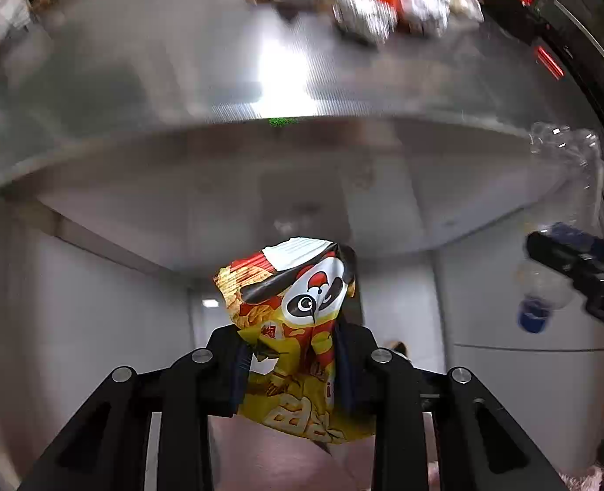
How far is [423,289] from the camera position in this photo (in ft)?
3.149

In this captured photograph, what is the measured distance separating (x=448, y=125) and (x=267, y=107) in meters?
0.130

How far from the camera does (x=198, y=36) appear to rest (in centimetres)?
14.3

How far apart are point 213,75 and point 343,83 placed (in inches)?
3.15

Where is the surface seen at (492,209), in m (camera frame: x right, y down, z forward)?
(0.430, -0.077, 0.492)

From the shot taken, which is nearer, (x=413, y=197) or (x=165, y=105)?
(x=165, y=105)

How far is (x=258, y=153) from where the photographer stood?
18.8cm

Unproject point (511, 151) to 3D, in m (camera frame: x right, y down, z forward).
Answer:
(0.226, -0.098, 0.210)

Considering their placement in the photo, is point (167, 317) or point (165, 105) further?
point (167, 317)

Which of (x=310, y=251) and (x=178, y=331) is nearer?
(x=310, y=251)

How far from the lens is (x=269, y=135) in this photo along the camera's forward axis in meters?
0.161

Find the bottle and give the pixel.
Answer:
(555, 280)

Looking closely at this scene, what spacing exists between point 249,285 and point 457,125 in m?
0.182

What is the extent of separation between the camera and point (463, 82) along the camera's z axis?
164 millimetres

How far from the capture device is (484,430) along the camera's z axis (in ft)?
0.153

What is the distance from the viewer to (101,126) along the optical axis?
118 millimetres

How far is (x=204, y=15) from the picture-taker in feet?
0.499

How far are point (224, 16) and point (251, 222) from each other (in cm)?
27.1
